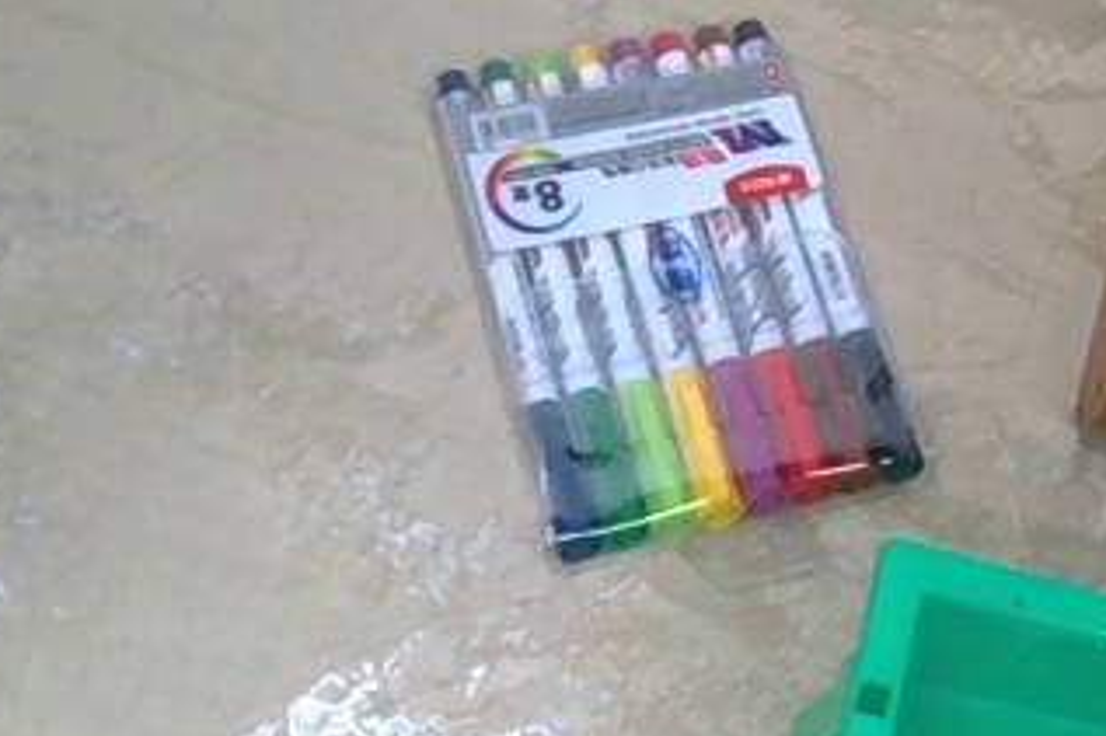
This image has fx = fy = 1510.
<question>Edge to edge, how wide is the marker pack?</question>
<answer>about 9.7 centimeters</answer>
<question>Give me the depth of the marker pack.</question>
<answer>about 39.3 centimeters</answer>
